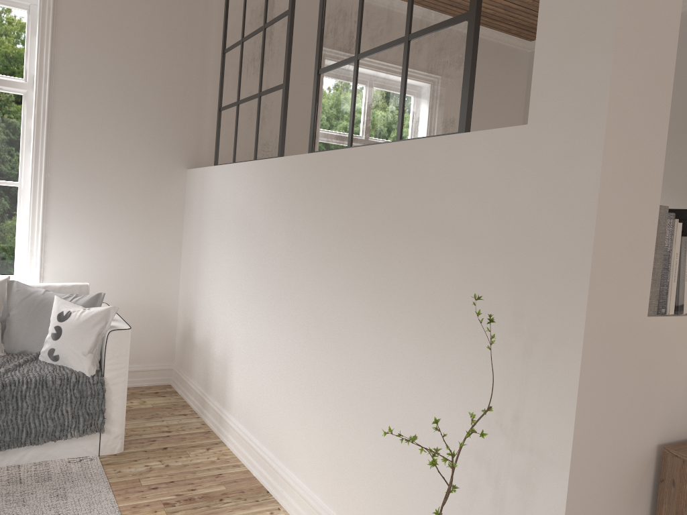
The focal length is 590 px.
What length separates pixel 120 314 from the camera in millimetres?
4044

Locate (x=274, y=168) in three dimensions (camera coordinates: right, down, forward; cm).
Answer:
(-33, -43, 286)

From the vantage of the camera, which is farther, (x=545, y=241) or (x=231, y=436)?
(x=231, y=436)

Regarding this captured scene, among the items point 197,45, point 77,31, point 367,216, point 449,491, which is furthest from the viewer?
point 197,45

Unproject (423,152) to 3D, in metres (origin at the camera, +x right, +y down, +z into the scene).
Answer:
(0.25, -0.33, 1.86)

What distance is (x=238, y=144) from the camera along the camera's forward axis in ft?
12.0

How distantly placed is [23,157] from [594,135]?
3633mm

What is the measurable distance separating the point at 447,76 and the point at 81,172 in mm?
2768

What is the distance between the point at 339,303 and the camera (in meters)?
2.28

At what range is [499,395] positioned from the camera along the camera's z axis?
1.55 metres

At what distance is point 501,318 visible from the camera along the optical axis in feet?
5.09

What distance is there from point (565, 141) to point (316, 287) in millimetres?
1286

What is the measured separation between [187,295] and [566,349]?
311 cm

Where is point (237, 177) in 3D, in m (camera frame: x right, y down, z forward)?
(-0.59, -0.44, 3.30)

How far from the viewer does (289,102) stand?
4.53m

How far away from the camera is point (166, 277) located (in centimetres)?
418

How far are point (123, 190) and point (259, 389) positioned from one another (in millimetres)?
1869

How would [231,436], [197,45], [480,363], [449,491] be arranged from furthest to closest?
[197,45] → [231,436] → [480,363] → [449,491]

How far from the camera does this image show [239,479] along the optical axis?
111 inches

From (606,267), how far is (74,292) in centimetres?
296

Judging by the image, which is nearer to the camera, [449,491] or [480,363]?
[449,491]

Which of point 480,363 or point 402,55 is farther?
point 402,55

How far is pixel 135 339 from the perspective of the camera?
4110 millimetres
